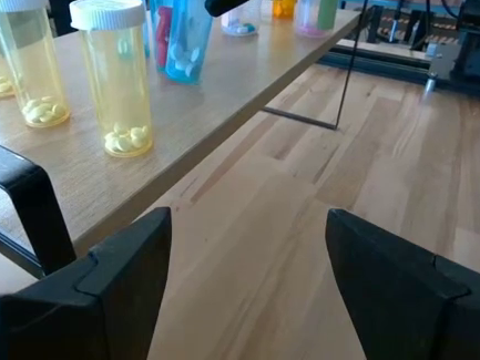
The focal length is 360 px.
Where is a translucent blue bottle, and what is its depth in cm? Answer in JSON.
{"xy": [182, 54], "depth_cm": 21.3}
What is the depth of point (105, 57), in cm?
13.4
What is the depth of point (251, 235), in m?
0.320
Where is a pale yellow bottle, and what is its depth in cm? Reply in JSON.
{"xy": [12, 3], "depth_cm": 14.5}
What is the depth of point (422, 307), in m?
0.065
